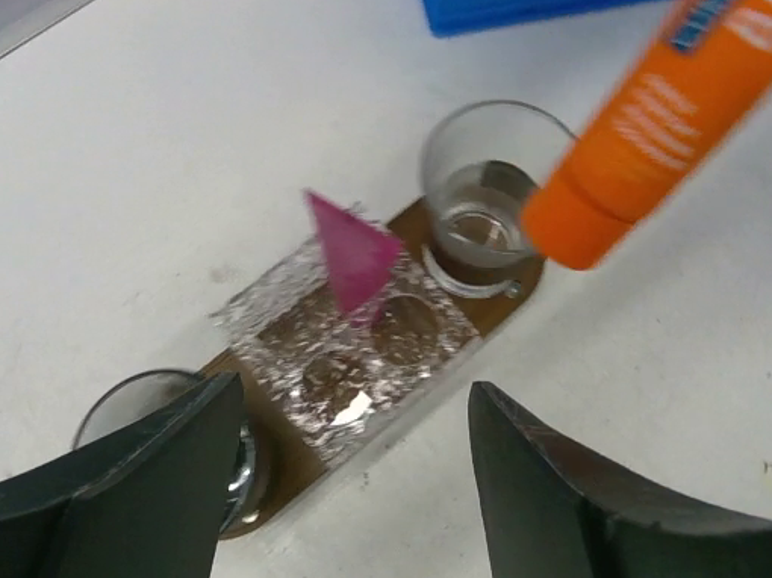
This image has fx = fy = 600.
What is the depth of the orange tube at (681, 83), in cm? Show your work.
Physical span ≈ 2.7 cm
Endpoints: (647, 48), (728, 133)
Span in pixels = √((728 − 647)² + (133 − 48)²) = 117 px
Depth = focal length × physical span ÷ span in pixels = 600 × 2.7 ÷ 117 = 13.8 cm
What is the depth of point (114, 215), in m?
0.43
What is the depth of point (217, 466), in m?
0.13
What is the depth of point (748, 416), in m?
0.39
